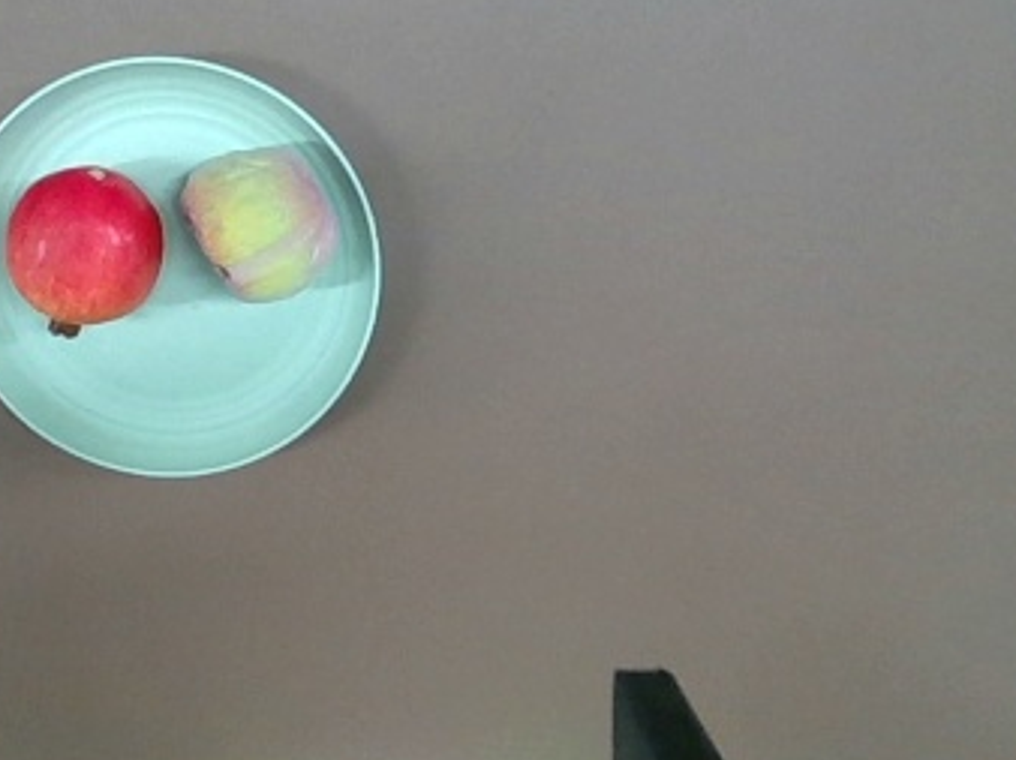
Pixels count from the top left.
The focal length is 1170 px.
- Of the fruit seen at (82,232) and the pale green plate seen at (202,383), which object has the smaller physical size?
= fruit
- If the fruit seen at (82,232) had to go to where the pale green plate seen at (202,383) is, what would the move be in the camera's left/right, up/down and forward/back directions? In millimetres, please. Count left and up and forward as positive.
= -46, -80, 88
